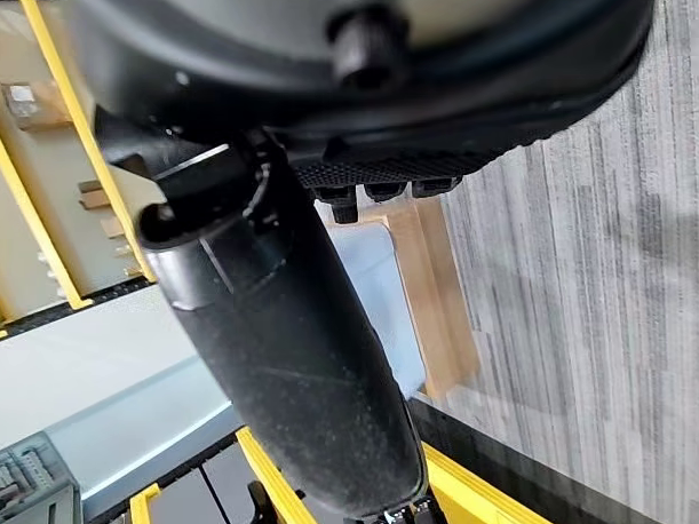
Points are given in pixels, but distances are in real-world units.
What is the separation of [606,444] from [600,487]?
0.465 ft

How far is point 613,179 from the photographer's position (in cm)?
54.1

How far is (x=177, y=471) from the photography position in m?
1.213

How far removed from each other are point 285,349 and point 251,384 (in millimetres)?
10

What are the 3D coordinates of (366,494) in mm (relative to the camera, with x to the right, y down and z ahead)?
(4, 53, 77)

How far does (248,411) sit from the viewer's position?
0.218 ft

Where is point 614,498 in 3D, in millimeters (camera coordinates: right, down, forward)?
(583, 519, 746)

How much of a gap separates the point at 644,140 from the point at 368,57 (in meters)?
0.625

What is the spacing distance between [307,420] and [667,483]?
92.3cm

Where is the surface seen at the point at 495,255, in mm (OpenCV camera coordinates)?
(324, -14, 766)

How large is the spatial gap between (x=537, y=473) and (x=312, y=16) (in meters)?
1.158

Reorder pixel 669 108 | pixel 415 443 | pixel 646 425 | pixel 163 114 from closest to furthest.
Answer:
pixel 163 114 → pixel 415 443 → pixel 669 108 → pixel 646 425

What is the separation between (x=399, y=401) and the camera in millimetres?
80

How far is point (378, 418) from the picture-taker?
0.072 m

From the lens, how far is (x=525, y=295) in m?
0.746

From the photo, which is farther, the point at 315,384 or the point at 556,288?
the point at 556,288

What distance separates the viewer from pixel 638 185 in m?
0.519

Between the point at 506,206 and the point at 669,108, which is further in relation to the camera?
the point at 506,206

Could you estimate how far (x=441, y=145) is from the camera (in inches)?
2.57

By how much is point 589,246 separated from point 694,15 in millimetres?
334

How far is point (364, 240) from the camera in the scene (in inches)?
28.44

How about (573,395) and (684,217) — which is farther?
(573,395)

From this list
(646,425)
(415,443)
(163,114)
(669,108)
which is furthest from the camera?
(646,425)
